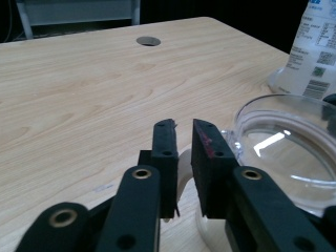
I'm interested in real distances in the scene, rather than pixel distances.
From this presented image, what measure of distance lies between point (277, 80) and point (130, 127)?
0.24m

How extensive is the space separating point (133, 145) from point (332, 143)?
0.18 metres

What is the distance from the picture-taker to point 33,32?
1.41 m

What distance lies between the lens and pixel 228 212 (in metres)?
0.07

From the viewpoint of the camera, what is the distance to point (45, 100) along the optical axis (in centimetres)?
28.7

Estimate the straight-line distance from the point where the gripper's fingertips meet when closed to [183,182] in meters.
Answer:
0.02

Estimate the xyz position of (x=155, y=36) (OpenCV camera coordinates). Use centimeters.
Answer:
(-2.8, -18.9, 47.9)

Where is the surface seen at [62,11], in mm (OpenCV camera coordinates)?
(-662, -715, 1401)

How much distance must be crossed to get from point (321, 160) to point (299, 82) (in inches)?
8.71

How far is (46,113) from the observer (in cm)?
26.9

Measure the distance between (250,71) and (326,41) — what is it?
0.14 m

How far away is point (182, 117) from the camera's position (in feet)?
0.97

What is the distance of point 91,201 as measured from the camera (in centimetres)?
19.7

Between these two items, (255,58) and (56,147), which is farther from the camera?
(255,58)

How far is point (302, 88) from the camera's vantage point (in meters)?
0.32

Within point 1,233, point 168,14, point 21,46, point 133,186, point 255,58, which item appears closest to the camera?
point 133,186

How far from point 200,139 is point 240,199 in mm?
31

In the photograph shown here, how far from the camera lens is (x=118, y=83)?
0.33 metres

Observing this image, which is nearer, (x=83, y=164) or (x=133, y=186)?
(x=133, y=186)

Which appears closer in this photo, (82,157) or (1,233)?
(1,233)

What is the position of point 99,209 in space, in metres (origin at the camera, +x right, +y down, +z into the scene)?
(-0.020, 0.024, 0.065)

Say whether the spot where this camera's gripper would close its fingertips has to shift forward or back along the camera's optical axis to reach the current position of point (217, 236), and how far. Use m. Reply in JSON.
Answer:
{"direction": "forward", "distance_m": 0.066}

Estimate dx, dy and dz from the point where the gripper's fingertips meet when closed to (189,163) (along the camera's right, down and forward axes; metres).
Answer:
(0.005, 0.011, 0.002)

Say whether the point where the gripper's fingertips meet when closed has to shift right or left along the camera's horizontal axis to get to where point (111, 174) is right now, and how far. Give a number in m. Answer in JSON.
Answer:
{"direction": "left", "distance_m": 0.060}

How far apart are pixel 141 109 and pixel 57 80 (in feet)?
0.44

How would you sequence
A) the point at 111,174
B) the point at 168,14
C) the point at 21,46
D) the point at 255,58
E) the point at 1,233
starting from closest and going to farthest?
the point at 1,233
the point at 111,174
the point at 21,46
the point at 255,58
the point at 168,14

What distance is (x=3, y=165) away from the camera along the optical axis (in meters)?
0.21
